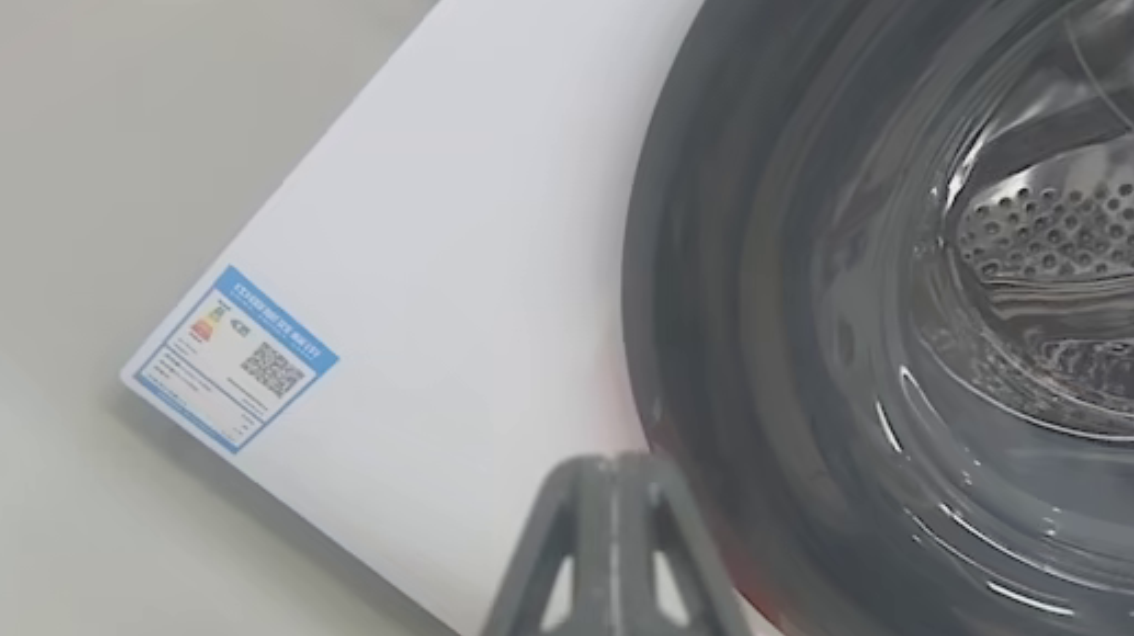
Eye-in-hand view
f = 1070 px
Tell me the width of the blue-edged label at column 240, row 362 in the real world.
6.8 cm
